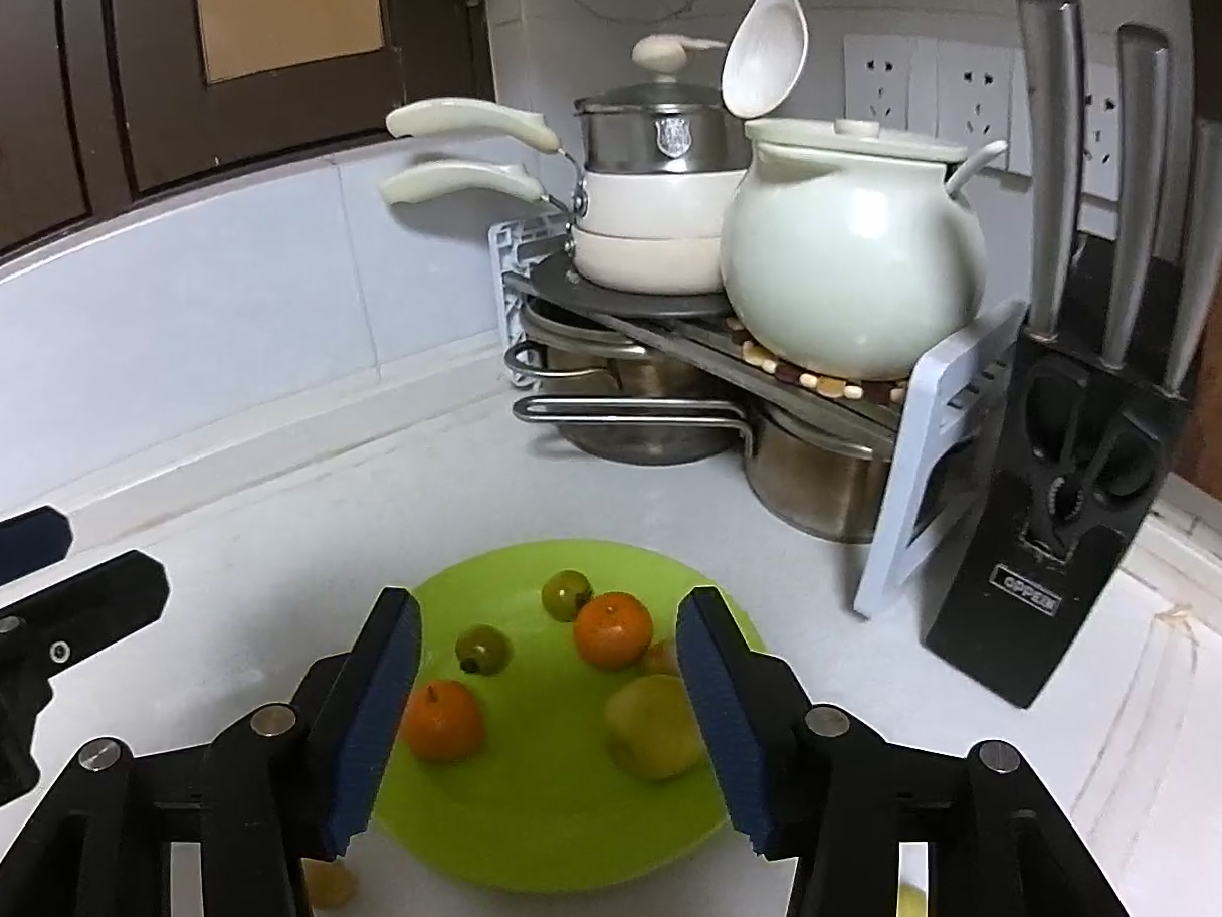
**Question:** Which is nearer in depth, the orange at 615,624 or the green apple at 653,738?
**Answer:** Of the orange at 615,624 and the green apple at 653,738, the lower depth value goes to the green apple.

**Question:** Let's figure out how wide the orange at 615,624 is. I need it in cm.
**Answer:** Measured across, the orange at 615,624 comes to 4.1 centimeters.

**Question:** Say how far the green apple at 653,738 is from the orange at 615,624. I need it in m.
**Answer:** The orange at 615,624 lies at a distance from the green apple at 653,738 of about 0.075 meters.

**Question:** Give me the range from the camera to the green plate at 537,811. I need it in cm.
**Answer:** Measured from the camera, the green plate at 537,811 is 24.6 centimeters away.

